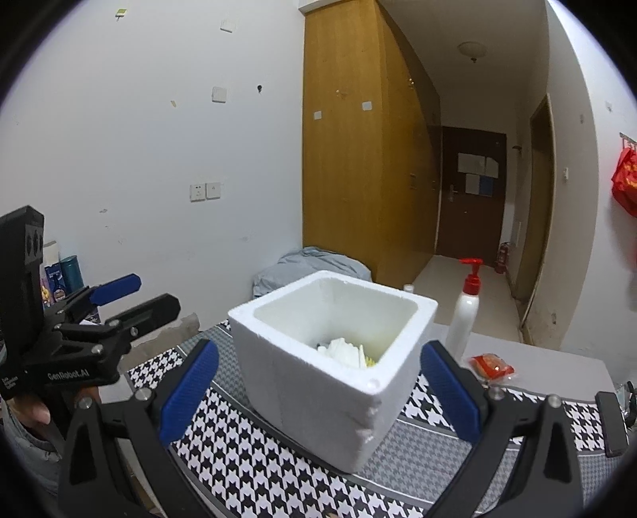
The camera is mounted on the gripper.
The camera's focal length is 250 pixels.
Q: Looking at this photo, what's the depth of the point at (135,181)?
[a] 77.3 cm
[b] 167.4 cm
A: [a] 77.3 cm
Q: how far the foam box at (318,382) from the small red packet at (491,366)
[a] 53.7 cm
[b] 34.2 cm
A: [b] 34.2 cm
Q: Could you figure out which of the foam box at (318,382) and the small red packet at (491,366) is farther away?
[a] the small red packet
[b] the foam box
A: [a] the small red packet
